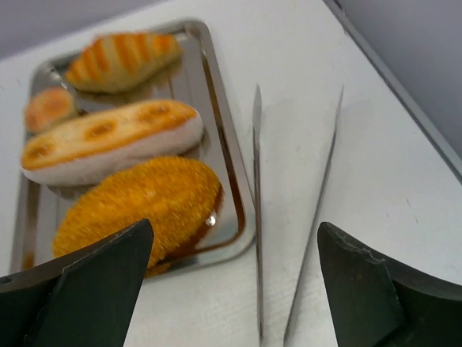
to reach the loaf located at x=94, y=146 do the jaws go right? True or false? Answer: False
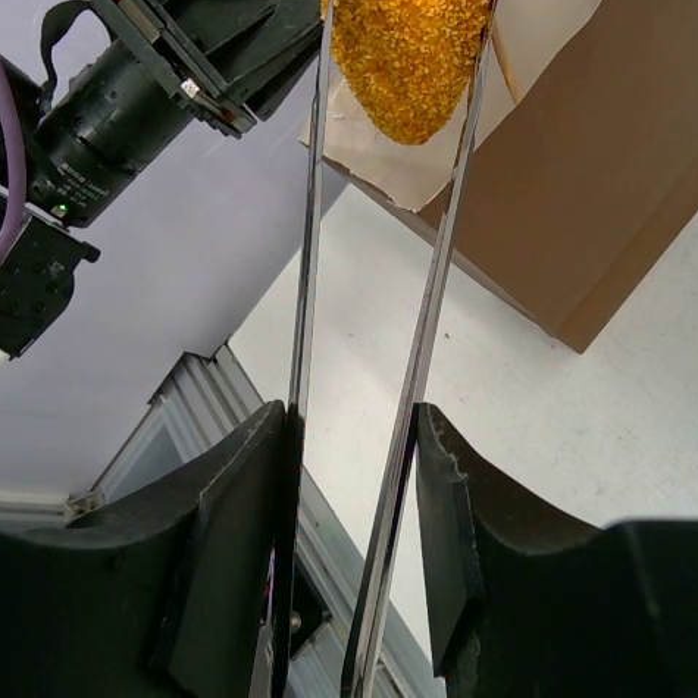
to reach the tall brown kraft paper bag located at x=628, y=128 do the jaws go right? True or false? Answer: True
